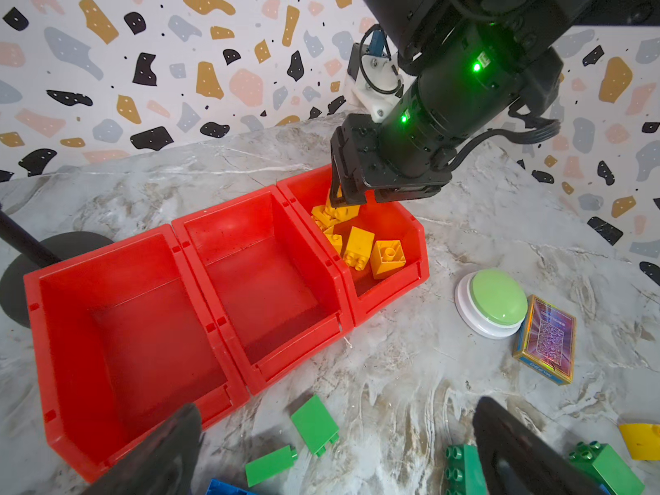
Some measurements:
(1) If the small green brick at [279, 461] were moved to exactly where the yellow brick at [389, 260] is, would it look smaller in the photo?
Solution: yes
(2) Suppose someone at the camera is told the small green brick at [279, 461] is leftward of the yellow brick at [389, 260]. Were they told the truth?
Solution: yes
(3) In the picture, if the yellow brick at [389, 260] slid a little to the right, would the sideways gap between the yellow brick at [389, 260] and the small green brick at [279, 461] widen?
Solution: yes
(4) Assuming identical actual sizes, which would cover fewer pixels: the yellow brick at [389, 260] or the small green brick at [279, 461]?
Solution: the yellow brick
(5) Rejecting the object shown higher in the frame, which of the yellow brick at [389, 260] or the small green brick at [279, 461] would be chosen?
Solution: the small green brick
